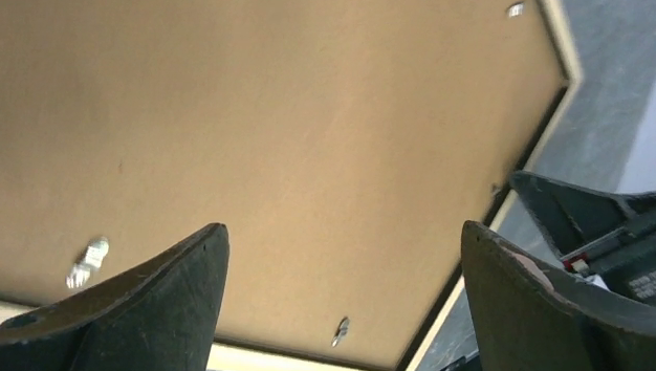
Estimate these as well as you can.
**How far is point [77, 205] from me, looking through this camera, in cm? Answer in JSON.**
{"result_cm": 19.4}

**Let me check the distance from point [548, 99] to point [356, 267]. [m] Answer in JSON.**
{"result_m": 0.256}

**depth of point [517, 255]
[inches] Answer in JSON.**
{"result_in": 4.3}

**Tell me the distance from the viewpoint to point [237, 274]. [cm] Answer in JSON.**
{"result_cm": 26.0}

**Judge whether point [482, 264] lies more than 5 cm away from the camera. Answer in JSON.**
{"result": true}

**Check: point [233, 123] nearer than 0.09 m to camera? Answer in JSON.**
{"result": false}

